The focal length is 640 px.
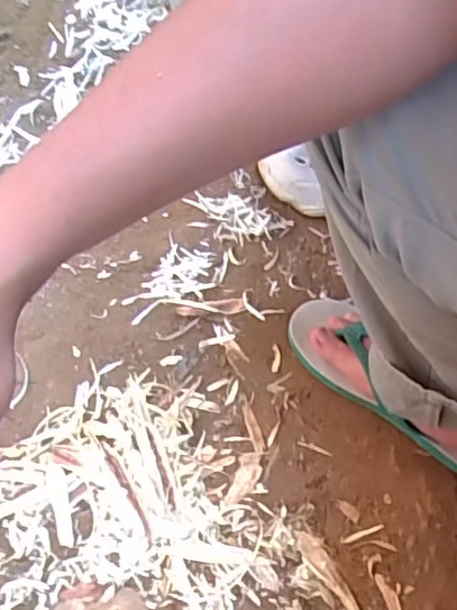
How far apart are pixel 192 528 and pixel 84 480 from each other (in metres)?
0.12

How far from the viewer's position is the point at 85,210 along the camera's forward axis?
0.26 meters

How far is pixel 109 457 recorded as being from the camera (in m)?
0.63

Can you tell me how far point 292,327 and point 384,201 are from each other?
0.34 meters

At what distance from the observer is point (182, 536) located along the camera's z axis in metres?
0.60

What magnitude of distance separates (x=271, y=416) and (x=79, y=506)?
0.21 m

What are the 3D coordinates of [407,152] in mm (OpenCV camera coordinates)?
(94, -81, 332)

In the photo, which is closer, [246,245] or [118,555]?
[118,555]

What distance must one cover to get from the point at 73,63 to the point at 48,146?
806 millimetres

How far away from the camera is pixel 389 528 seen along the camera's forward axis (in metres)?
0.60

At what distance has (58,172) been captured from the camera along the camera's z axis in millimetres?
257

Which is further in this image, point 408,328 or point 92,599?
point 92,599

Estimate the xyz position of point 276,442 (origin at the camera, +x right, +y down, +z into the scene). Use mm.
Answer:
(49, 138, 645)

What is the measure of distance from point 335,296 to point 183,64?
0.50 metres

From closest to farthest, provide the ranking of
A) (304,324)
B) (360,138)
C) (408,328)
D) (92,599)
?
(360,138) → (408,328) → (92,599) → (304,324)

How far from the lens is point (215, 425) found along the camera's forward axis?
0.65 meters

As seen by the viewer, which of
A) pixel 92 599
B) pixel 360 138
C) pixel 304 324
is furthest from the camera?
pixel 304 324

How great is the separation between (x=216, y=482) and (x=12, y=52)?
0.79 meters

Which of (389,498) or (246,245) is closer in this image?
(389,498)

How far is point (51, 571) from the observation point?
0.61 meters

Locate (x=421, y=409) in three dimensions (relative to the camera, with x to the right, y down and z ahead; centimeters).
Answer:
(17.3, 9.3, 57.0)

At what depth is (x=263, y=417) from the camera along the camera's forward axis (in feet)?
2.15

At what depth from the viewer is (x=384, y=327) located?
1.781 ft
